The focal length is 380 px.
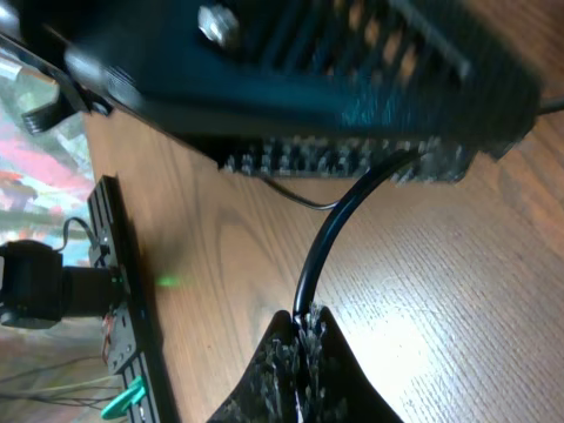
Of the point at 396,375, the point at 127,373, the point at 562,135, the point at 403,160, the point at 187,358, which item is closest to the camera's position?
the point at 403,160

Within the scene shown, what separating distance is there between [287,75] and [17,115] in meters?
1.00

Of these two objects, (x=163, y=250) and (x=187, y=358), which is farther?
(x=163, y=250)

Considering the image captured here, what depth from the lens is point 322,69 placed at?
0.07 meters

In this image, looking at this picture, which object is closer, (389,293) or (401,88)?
(401,88)

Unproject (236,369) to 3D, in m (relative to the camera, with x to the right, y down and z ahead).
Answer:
(-0.043, 0.152, 0.367)

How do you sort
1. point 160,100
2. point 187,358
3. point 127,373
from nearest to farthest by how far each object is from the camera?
1. point 160,100
2. point 187,358
3. point 127,373

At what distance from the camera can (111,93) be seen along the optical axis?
6.8cm

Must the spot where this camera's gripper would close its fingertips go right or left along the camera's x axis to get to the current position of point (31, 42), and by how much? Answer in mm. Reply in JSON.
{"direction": "left", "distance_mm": 50}

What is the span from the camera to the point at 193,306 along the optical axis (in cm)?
42.8

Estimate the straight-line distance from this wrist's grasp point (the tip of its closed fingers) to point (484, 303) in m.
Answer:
0.19

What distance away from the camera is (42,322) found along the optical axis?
422 mm

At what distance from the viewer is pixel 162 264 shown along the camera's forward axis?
485 millimetres

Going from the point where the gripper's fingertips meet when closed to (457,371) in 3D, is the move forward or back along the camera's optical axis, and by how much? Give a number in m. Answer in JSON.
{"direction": "forward", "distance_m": 0.143}

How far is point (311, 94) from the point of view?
6.8 cm

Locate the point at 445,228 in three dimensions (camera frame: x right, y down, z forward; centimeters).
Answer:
(11.3, 1.2, 25.9)

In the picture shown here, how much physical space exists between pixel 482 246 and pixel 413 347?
83 millimetres

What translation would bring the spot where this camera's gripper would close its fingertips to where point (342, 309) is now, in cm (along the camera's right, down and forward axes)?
(4.6, 4.3, 20.6)

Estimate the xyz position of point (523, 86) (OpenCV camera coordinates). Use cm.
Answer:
(4.6, -2.4, 7.1)

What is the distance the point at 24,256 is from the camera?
415 millimetres

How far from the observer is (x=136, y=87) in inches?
2.57

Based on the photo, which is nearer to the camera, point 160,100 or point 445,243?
point 160,100

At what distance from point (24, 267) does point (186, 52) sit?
17.35 inches

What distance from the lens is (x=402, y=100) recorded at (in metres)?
0.07

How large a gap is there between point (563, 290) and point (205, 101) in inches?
9.15

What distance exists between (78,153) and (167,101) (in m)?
1.04

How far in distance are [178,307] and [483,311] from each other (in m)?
0.33
